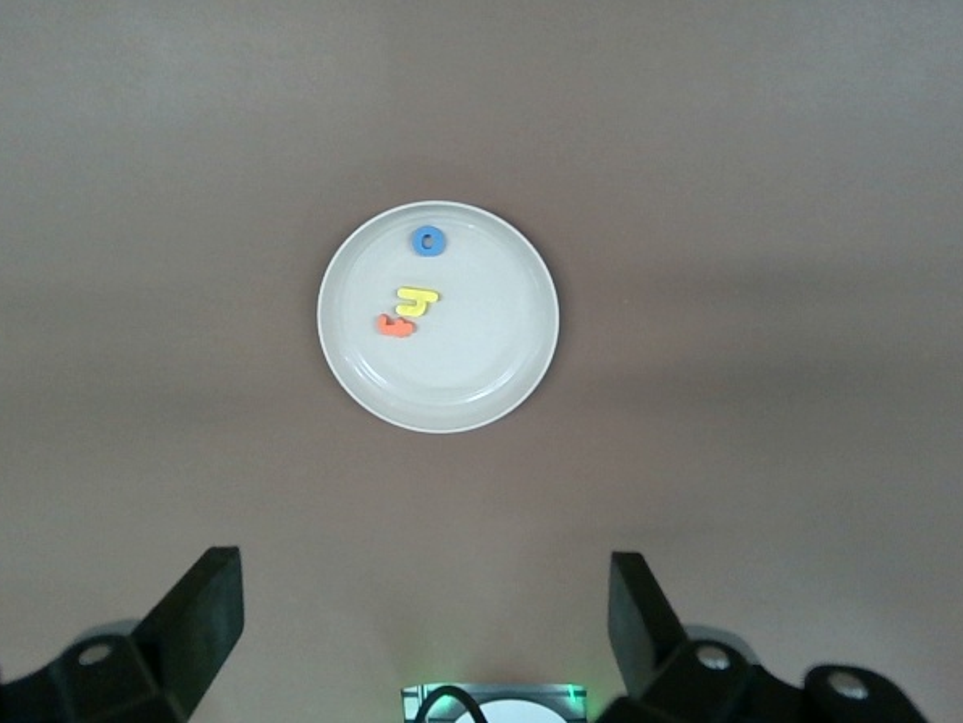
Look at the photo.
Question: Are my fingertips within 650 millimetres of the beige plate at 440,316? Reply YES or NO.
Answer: YES

